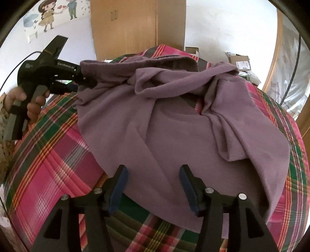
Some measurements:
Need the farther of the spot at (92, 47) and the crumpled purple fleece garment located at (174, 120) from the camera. That's the spot at (92, 47).
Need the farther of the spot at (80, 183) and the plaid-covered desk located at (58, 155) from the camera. That's the plaid-covered desk located at (58, 155).
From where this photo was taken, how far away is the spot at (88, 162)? It's 14.2 cm away.
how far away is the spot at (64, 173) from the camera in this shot Somewhere near 12.9 cm.
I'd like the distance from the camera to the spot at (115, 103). About 18.8 cm from the camera.
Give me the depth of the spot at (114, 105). Roughly 18.6 cm.
